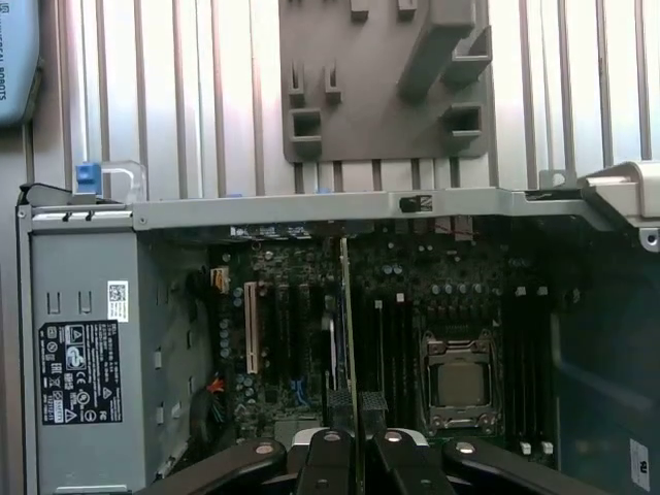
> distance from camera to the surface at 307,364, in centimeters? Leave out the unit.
39.5
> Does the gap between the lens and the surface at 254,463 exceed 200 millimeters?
no
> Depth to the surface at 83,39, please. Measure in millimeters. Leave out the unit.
419
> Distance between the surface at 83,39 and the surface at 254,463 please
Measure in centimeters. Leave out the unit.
48.3
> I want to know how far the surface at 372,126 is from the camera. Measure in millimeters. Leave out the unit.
412
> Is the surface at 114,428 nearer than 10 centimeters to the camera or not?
no
